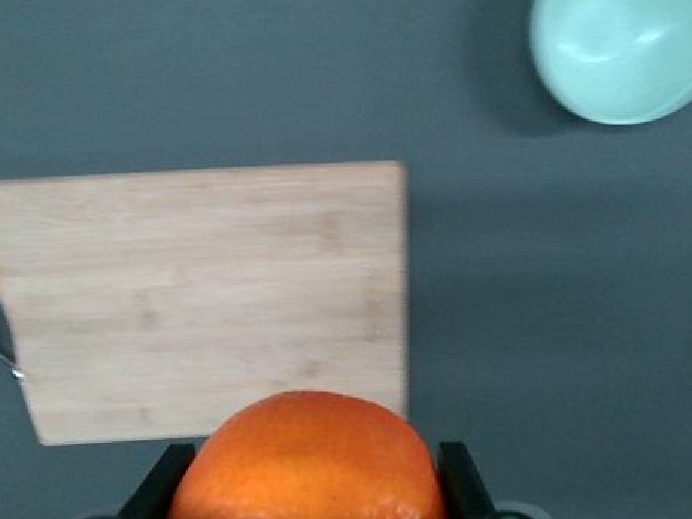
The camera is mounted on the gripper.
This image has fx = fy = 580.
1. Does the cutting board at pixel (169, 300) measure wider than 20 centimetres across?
Yes.
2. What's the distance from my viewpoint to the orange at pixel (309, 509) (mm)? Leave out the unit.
118
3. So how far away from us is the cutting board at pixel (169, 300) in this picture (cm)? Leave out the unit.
47.3
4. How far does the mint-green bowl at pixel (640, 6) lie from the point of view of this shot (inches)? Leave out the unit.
16.2
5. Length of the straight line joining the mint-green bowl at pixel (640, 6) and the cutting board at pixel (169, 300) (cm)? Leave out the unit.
42.1
